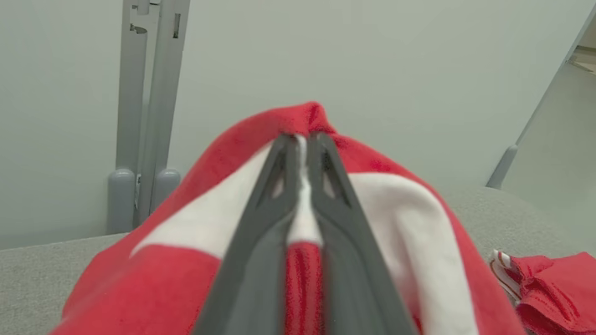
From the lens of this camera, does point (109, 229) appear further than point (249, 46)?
Yes

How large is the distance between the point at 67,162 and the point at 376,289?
653 mm

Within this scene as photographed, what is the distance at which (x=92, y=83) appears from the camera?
1.828 feet

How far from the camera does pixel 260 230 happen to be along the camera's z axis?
7.7 cm

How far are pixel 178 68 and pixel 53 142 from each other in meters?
0.21

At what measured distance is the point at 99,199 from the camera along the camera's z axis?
677mm

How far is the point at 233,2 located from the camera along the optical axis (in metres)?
0.56

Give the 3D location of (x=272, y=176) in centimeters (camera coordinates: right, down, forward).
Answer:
(-0.6, 0.2, 8.9)

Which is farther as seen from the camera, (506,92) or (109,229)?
(506,92)

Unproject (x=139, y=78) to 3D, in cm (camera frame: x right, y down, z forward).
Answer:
(-23.1, -12.9, 58.2)

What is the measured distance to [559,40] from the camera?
96.4 cm

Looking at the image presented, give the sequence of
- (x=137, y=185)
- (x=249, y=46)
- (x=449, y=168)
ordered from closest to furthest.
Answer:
(x=249, y=46), (x=137, y=185), (x=449, y=168)

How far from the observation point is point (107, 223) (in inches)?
27.55

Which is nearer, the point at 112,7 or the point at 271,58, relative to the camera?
the point at 112,7

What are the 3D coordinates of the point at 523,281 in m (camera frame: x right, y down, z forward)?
(0.226, 0.114, 0.427)

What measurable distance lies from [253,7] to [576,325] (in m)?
0.53

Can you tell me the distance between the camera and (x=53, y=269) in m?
0.34

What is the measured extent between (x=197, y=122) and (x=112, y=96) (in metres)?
0.14

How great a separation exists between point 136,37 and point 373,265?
563 mm

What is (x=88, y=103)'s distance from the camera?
0.57 metres

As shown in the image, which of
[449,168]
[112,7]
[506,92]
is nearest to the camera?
[112,7]

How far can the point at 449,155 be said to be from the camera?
1.05m

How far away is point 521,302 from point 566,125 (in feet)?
9.10
